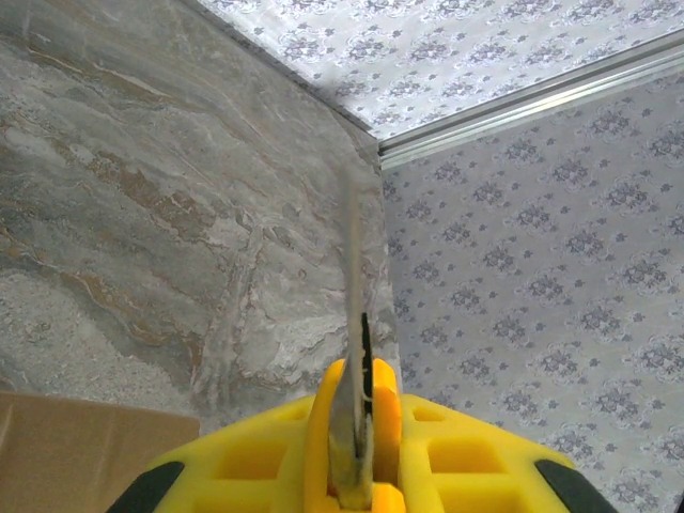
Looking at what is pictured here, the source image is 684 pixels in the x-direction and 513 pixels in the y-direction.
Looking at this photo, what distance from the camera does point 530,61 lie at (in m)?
0.611

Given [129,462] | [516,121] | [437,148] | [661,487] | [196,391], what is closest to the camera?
[129,462]

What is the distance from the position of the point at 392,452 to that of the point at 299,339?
0.438 meters

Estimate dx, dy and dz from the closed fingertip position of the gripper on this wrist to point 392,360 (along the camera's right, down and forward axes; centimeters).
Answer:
(7.1, 12.9, 57.3)

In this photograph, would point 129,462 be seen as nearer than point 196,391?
Yes

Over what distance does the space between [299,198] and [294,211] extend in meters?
0.024

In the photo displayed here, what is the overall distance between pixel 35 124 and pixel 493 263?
24.62 inches

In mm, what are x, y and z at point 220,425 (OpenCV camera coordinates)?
(-116, 154, 382)

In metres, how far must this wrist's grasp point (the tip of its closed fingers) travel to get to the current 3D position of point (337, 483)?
0.035

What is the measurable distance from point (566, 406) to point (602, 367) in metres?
0.077

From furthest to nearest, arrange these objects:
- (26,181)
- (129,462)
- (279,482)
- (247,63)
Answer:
1. (247,63)
2. (26,181)
3. (129,462)
4. (279,482)

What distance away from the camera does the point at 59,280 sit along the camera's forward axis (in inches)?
11.52

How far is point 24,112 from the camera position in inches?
11.55

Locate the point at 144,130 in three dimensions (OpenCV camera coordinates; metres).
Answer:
(-0.180, -0.113, 0.371)

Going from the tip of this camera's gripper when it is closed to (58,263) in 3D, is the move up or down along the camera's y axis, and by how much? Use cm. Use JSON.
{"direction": "up", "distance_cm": 3.1}

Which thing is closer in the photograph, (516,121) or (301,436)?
(301,436)

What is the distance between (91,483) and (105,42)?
0.356m

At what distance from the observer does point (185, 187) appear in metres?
0.397

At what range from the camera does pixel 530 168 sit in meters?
0.684

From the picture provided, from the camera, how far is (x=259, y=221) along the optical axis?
47.1cm

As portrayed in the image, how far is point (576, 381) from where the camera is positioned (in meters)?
0.609

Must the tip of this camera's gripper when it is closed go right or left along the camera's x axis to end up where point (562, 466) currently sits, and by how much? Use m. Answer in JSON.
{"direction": "right", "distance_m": 0.030}

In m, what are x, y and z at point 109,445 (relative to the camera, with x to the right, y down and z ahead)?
(-0.087, 0.068, 0.151)

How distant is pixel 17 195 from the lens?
281 mm

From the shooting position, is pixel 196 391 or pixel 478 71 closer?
pixel 196 391

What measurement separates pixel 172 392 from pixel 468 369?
500 millimetres

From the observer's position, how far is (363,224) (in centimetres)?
66.8
